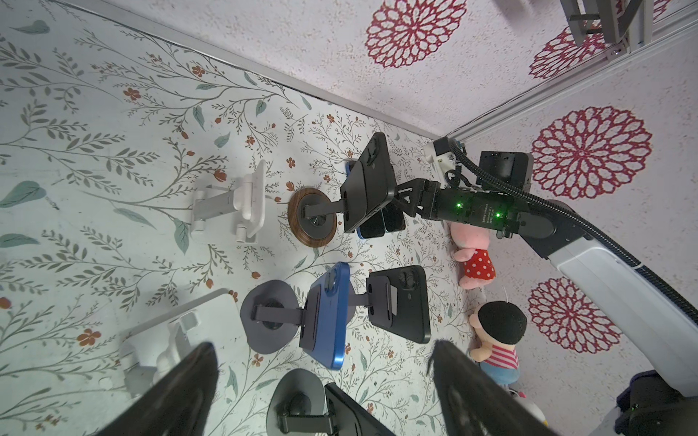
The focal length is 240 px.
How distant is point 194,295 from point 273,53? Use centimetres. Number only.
38.8

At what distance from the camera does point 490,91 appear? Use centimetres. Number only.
64.1

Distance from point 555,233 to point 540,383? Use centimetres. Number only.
58.4

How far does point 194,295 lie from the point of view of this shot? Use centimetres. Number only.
28.0

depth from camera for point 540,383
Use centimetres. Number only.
66.1

